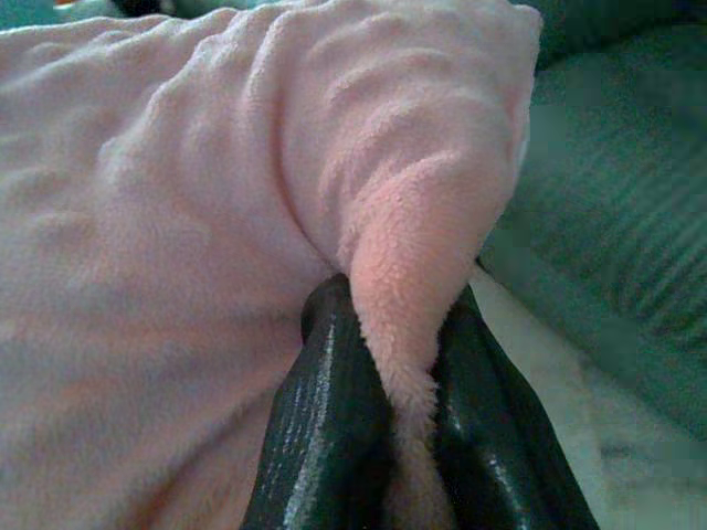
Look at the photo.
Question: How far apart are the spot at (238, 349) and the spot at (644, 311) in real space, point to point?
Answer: 57.1 centimeters

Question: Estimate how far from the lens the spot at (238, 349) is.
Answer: 9.0 centimeters

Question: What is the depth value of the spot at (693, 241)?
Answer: 46.3 centimeters

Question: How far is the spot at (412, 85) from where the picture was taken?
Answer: 9.4 centimeters

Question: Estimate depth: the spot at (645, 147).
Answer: 51.4 centimeters

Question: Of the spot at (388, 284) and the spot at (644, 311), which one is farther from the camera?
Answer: The spot at (644, 311)

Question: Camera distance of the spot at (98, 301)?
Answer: 8.3 centimeters

